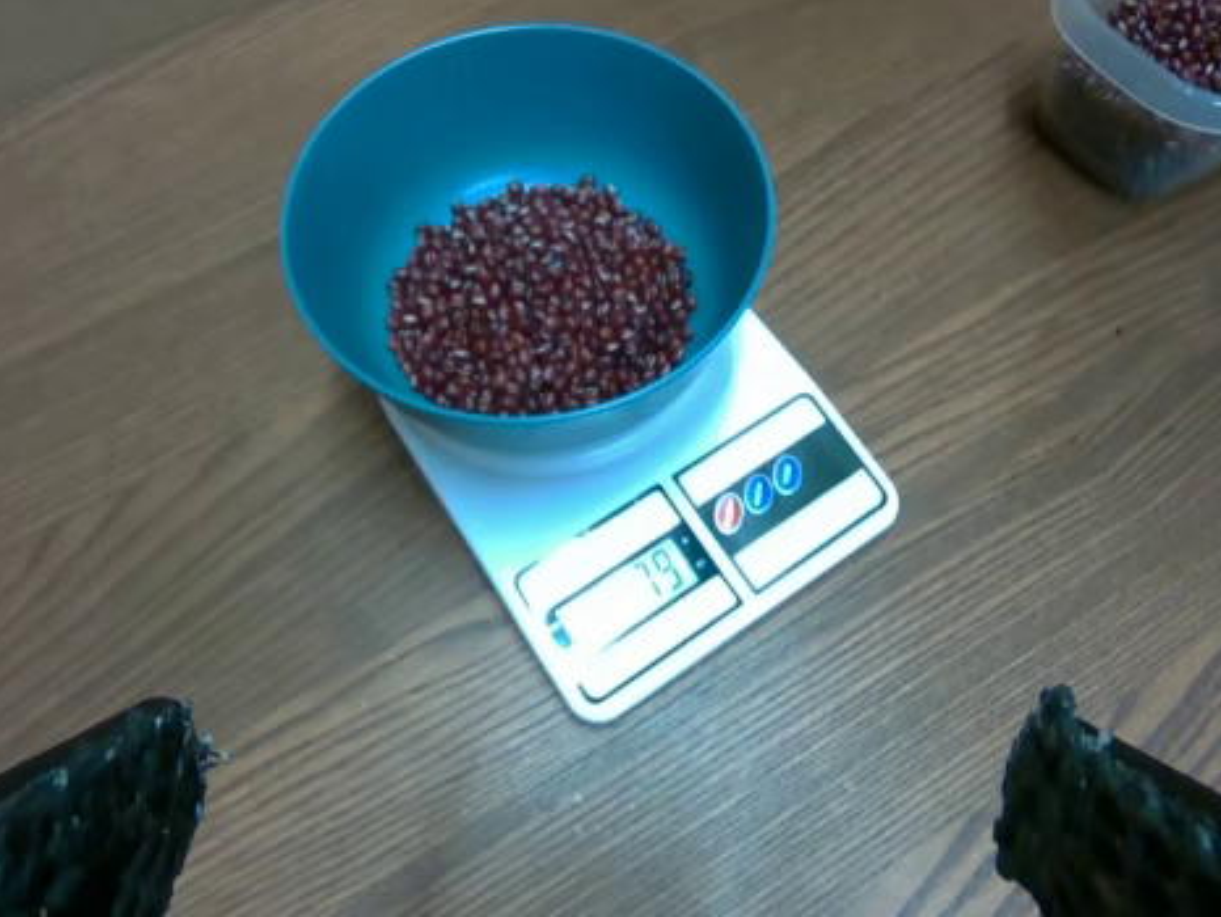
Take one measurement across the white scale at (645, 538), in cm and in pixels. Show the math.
True span ≈ 15.2 cm
Edges: (485, 570), (803, 371)
Apparent span = √((803 − 485)² + (570 − 371)²) = 375 px
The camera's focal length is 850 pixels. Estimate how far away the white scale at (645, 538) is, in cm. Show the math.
Depth = focal length × true span ÷ apparent span = 850 × 15.2 ÷ 375 = 34.5 cm
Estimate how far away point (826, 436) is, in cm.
34.4
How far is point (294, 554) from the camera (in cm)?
34.7
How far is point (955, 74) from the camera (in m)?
0.454
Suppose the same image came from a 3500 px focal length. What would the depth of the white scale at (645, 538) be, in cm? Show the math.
Depth = focal length × true span ÷ apparent span = 3500 × 15.2 ÷ 375 = 141.9 cm
